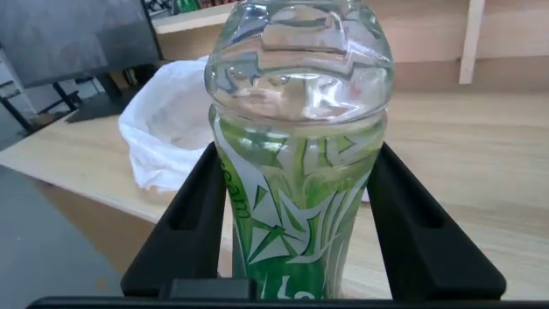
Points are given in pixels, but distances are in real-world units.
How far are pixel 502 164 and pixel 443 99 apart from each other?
167 mm

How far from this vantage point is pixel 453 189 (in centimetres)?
33.0

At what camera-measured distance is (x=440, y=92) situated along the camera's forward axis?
0.49m

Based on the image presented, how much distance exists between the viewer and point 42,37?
848 millimetres

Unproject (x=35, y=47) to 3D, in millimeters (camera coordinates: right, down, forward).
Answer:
(-727, -326, 868)

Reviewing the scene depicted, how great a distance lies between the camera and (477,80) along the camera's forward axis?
48.1 cm

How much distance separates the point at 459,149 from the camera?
37.5 cm

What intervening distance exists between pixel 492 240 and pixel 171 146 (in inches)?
18.77

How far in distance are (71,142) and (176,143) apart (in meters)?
0.38

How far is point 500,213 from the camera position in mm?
293

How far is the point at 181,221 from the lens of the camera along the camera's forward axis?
0.09 metres

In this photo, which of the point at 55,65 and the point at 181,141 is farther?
the point at 55,65

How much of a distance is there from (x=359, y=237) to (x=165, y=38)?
2.849 feet

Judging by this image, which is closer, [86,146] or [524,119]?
[524,119]

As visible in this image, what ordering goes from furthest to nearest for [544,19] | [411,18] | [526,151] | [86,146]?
[86,146]
[411,18]
[544,19]
[526,151]

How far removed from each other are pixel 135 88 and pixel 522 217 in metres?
1.00

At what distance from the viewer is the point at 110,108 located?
0.86 metres

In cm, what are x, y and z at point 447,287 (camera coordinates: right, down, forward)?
(4.0, 3.1, 6.5)

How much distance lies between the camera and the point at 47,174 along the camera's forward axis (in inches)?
24.73

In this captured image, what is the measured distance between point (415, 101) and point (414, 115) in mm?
44

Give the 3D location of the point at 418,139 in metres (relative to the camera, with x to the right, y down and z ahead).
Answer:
(0.210, -0.021, 0.412)

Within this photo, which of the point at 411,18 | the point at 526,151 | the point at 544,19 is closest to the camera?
the point at 526,151

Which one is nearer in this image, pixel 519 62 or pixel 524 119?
pixel 524 119
